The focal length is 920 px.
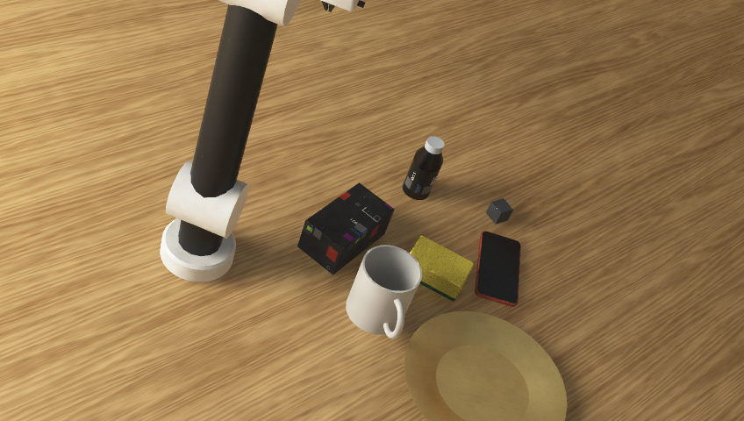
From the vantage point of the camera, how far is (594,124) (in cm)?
188.0

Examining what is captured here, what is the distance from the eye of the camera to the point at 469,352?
4.491ft

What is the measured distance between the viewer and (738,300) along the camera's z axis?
1.62 m

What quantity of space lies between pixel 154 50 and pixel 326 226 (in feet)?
1.75

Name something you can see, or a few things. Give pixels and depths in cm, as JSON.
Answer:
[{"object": "sponge", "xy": [441, 267], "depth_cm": 142.6}, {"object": "box", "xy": [345, 228], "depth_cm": 139.7}]

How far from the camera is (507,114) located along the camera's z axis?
71.76 inches

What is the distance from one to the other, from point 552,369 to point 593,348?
111mm

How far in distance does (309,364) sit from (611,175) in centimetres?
78.8

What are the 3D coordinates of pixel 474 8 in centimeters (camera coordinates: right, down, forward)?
(23.0, -45.5, 207.4)

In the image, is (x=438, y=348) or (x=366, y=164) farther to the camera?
(x=366, y=164)

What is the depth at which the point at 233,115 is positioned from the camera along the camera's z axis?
1.16m

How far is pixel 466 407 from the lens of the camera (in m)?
1.30

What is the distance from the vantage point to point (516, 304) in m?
1.46

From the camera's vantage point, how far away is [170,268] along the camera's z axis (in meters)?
1.32

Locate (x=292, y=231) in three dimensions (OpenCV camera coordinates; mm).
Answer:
(-125, 32, 1450)

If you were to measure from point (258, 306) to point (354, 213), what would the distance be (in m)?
0.21
